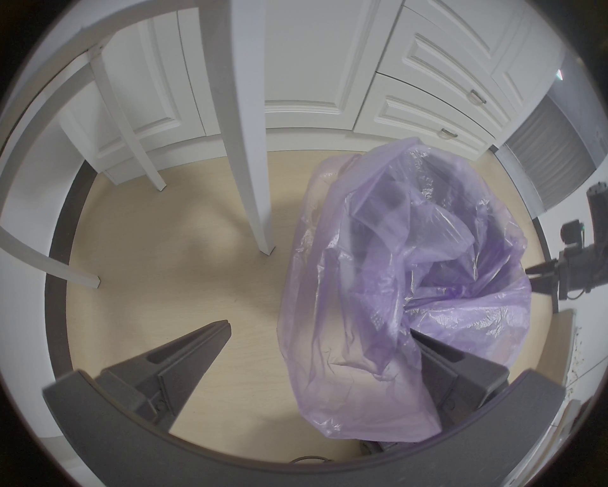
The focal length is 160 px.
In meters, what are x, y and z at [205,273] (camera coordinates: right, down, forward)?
(-0.200, 0.059, 0.304)

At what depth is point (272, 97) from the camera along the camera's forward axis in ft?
0.953

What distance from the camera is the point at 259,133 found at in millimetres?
114

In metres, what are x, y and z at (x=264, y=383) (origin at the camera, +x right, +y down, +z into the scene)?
(-0.071, 0.260, 0.246)

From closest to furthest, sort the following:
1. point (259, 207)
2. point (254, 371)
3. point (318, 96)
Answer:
point (259, 207) < point (254, 371) < point (318, 96)

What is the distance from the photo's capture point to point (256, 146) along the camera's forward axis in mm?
123

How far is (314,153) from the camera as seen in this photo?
1.536 feet

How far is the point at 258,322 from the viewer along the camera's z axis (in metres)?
0.286

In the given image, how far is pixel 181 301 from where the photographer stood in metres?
0.276

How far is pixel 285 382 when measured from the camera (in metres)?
0.251

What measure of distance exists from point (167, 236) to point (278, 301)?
0.300 metres

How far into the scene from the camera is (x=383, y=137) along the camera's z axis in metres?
0.443

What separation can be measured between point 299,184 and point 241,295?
0.298 meters

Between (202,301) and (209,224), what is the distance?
17.0 centimetres

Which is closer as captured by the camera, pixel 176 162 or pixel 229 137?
pixel 229 137

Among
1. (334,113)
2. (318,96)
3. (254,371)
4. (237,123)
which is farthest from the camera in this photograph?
(334,113)

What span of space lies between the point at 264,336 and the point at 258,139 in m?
0.305

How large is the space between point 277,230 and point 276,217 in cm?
3.4

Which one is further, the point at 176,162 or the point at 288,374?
the point at 176,162

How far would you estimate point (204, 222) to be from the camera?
1.123 feet

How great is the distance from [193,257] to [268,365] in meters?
0.265

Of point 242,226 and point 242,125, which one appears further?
point 242,226

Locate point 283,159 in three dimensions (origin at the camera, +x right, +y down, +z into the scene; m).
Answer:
(-0.057, -0.245, 0.442)
